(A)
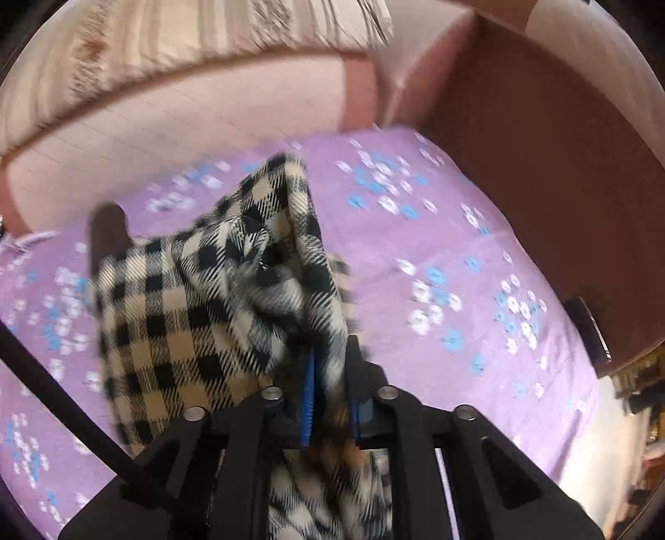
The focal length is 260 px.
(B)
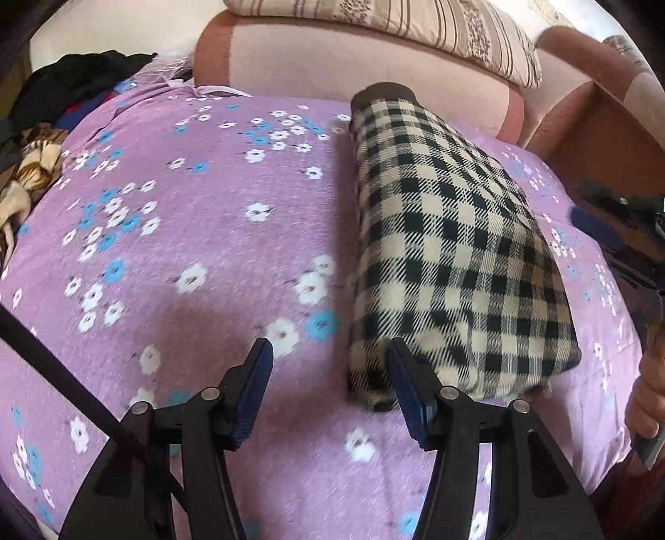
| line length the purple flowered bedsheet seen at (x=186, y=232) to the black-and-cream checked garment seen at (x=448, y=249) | 20.6 cm |
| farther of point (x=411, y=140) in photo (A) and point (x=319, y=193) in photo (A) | point (x=411, y=140) in photo (A) |
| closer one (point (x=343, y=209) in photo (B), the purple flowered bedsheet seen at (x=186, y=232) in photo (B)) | the purple flowered bedsheet seen at (x=186, y=232) in photo (B) |
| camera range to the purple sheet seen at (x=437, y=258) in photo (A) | 31.4 cm |
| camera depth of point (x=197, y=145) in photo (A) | 32.0 cm |
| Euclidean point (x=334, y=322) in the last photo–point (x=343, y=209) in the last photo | 11.4 cm |
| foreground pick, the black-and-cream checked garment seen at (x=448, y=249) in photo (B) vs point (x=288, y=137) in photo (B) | the black-and-cream checked garment seen at (x=448, y=249) in photo (B) |
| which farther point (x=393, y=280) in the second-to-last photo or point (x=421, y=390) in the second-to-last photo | point (x=393, y=280) in the second-to-last photo |
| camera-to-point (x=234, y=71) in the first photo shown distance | 26.1 cm |
